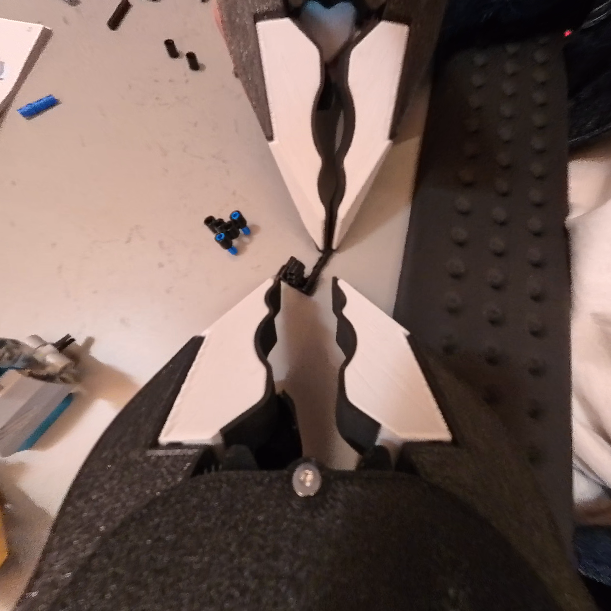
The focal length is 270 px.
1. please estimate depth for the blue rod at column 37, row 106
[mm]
182 mm
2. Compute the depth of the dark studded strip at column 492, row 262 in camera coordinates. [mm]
156 mm
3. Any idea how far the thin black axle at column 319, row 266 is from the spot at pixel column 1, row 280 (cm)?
18.3 cm
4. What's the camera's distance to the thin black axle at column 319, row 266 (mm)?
167 mm
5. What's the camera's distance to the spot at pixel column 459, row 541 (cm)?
4.3 cm
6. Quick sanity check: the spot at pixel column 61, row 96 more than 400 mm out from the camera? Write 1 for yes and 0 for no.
0
